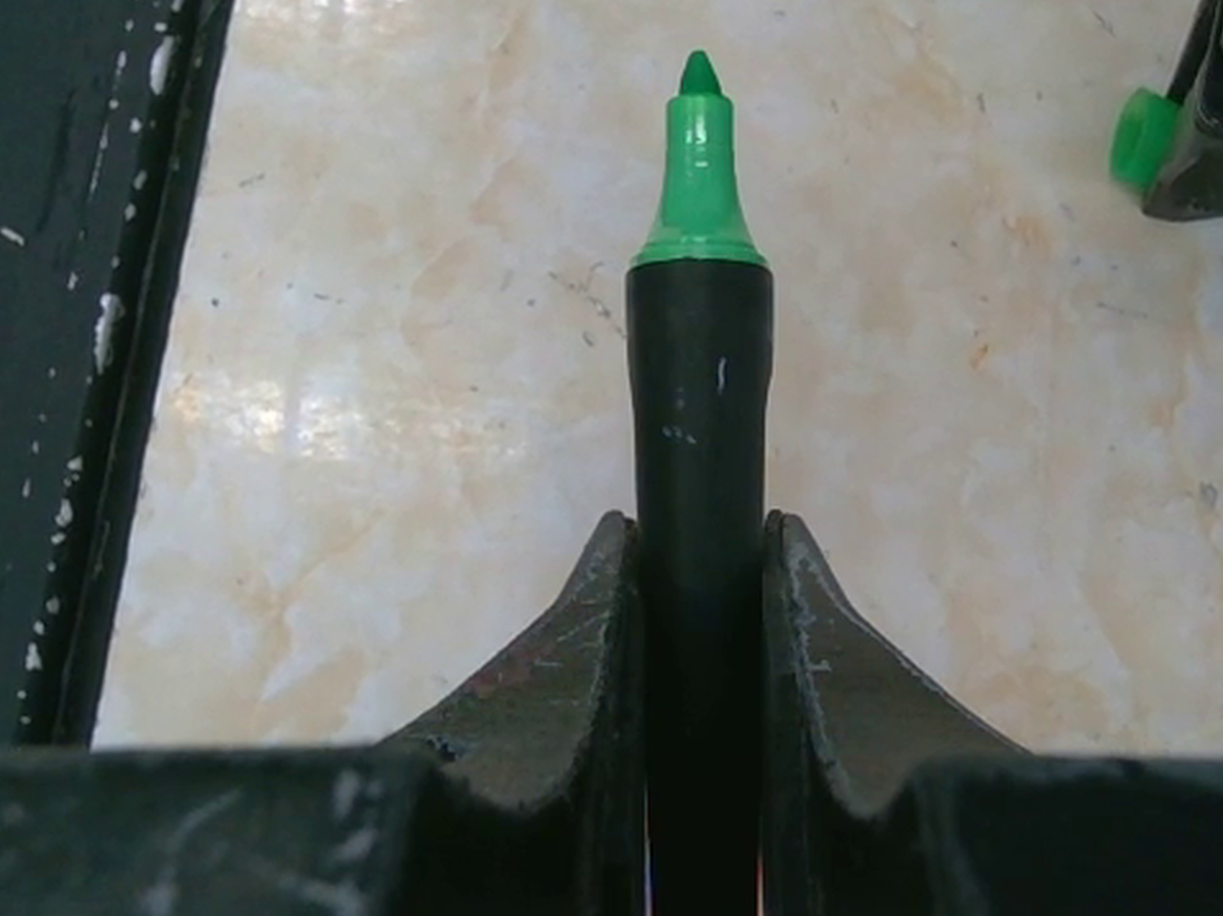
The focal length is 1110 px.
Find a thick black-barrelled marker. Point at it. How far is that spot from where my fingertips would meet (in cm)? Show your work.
Where the fingertips would meet: pixel (715, 547), depth ≈ 14.9 cm
Thick black-barrelled marker: pixel (702, 282), depth ≈ 11.5 cm
Forward = object depth - fingertip depth = 11.5 - 14.9 = -3.4 cm
Right of the fingertips ≈ 0.0 cm
Down from the fingertips ≈ -3.2 cm
Distance = √(forward² + right² + down²) = √((-3.4)² + 0.0² + (-3.2)²) = 4.7 cm
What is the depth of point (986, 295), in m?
0.295
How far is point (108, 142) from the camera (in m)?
0.248
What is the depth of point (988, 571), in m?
0.282
